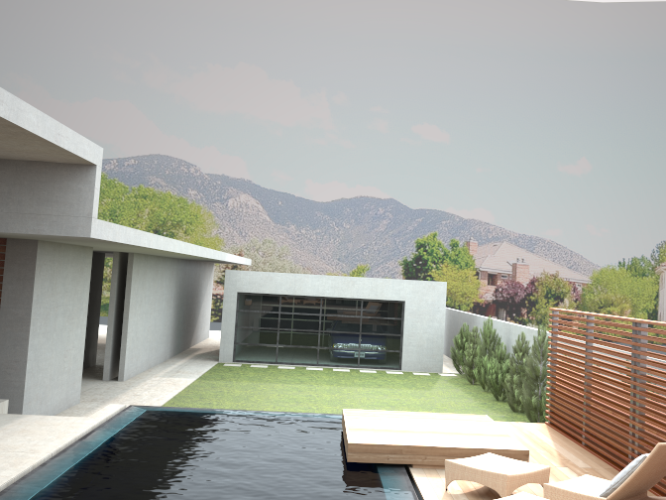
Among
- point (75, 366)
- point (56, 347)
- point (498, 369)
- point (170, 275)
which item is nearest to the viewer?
point (56, 347)

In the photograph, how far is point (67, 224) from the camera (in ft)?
36.9

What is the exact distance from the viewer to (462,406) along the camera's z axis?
19.4 meters

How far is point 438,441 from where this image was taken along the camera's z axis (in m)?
9.96

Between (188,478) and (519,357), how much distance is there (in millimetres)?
11379

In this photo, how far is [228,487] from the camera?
849cm

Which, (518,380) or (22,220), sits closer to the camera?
(22,220)

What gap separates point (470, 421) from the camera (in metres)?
11.6

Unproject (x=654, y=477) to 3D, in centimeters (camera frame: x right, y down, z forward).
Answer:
(276, 195, 747)

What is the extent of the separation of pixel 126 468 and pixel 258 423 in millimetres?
3280

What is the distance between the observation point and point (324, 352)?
27085 millimetres

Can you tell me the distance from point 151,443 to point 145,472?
148 cm

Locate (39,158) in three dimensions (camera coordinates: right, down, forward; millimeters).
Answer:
(-3582, -1128, 10928)

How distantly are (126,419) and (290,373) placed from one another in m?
12.9

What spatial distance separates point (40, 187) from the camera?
1126cm

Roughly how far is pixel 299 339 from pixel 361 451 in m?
17.5

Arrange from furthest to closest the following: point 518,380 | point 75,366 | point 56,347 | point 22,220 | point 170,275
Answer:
point 170,275 → point 518,380 → point 75,366 → point 56,347 → point 22,220

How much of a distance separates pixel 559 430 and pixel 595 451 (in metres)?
1.58

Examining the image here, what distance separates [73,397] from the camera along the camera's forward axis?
54.9ft

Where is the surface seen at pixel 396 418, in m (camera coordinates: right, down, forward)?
(0.84, 2.19, 11.54)

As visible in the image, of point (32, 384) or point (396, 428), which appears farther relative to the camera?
point (32, 384)

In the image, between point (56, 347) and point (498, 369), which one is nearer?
point (56, 347)

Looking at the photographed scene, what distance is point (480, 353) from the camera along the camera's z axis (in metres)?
22.5
